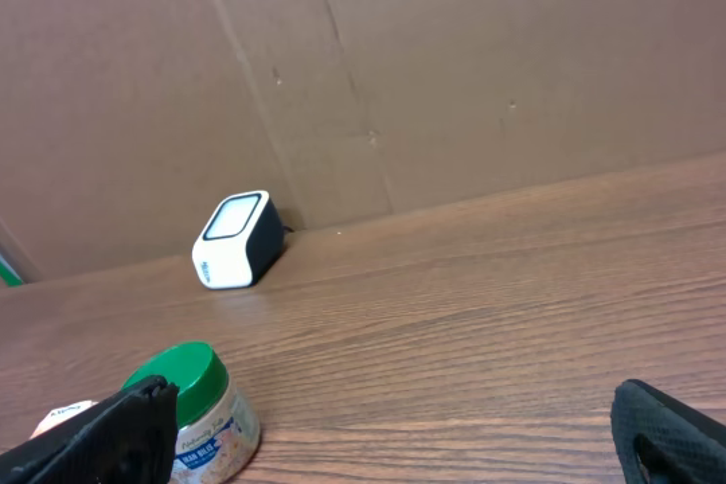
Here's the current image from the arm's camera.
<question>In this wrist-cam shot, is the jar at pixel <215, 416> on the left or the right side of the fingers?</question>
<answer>left</answer>
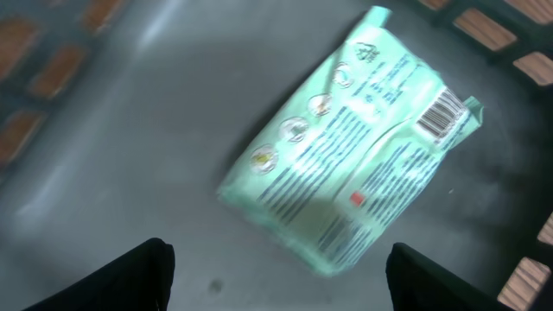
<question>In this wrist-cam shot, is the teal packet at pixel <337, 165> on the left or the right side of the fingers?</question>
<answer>right</answer>
